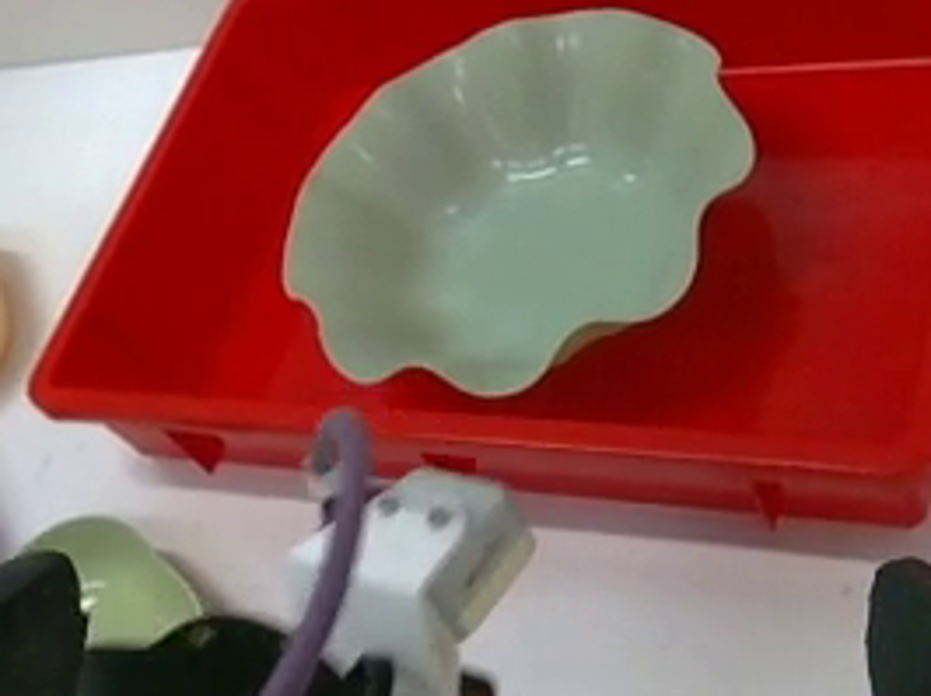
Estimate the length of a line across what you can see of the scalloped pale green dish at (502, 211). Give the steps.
Actual span ~ 21.1 cm
Edge pixels: (311, 312), (721, 92)
Apparent span = sqrt((721 - 311)**2 + (312 - 92)**2) = 465 px
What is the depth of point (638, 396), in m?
0.62
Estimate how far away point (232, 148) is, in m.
0.76
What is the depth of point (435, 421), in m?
0.56
